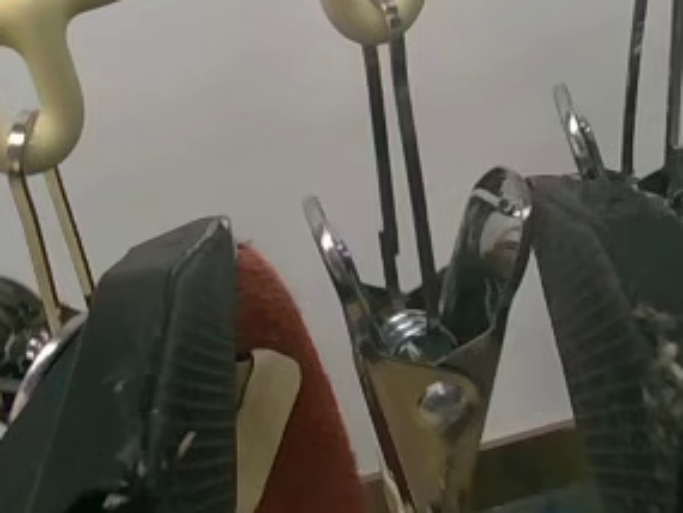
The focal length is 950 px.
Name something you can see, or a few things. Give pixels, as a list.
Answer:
- clip (422, 399)

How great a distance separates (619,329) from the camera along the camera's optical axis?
76mm

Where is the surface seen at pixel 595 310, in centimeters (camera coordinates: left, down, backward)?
(-2.2, 0.4, -8.2)

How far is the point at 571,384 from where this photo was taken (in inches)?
3.58

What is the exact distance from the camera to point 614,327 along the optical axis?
0.254 feet

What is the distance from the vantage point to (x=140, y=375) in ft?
0.244

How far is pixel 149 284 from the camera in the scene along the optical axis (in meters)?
0.086

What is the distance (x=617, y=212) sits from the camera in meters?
0.089

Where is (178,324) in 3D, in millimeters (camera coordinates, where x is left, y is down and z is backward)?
(14, 6, -81)

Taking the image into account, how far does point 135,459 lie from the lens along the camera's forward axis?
0.069 meters

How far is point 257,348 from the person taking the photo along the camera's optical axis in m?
0.100
